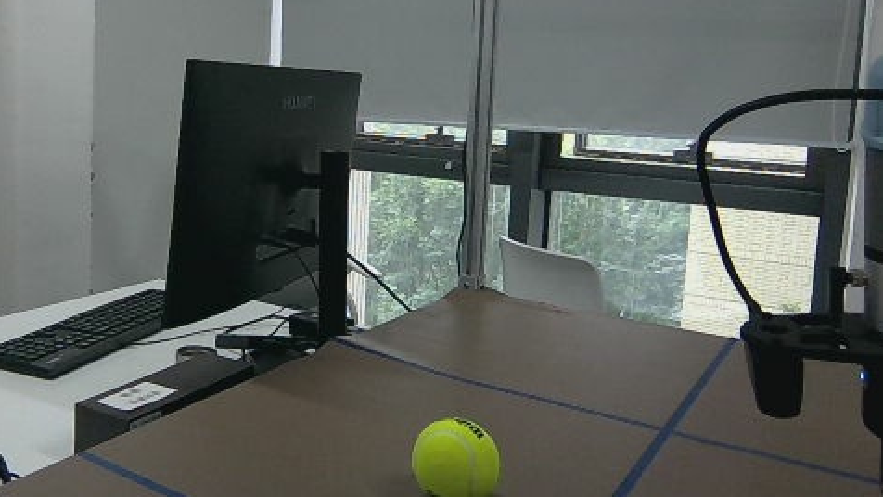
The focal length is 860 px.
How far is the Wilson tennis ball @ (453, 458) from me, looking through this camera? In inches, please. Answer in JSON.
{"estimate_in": 26}
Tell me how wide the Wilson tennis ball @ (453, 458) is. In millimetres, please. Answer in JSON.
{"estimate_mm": 68}
